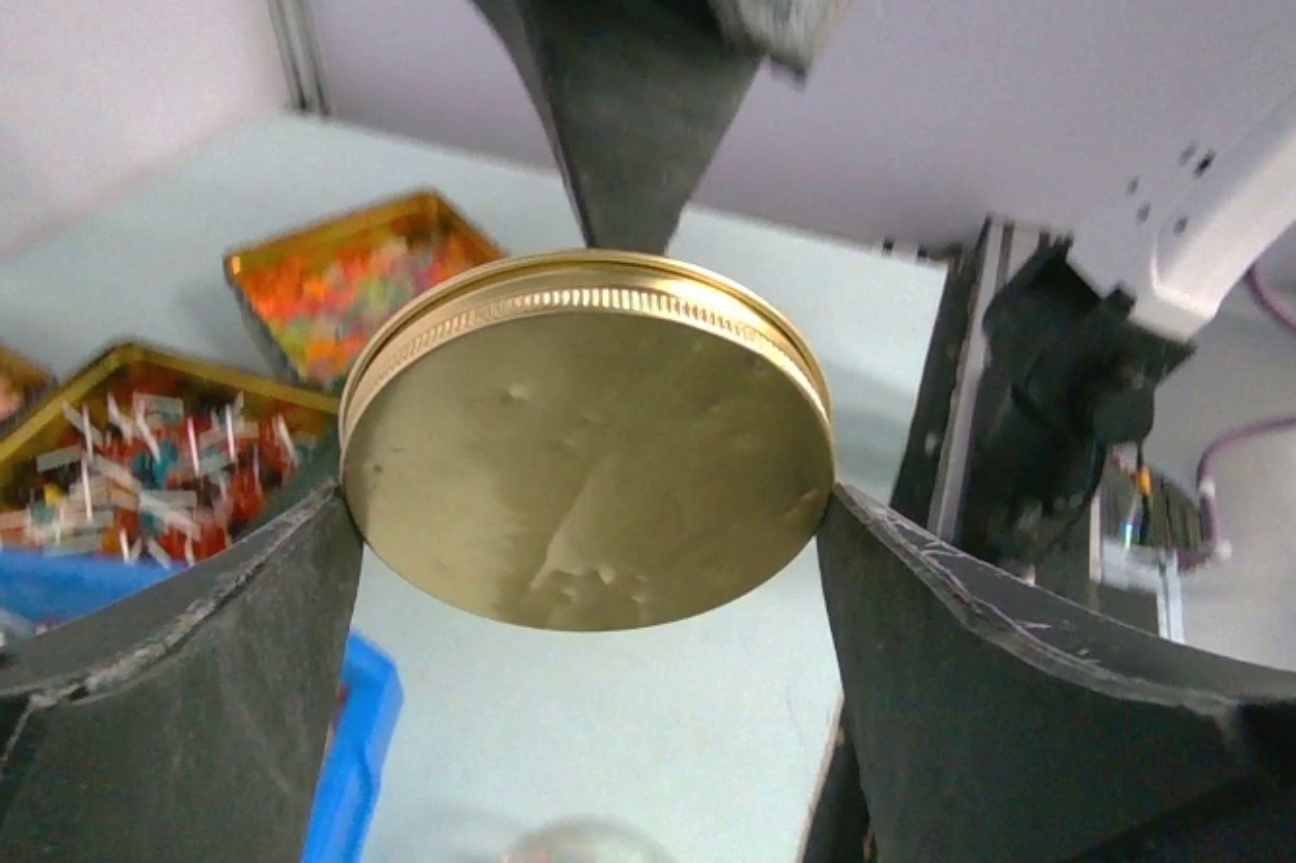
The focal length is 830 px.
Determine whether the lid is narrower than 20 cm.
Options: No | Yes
Yes
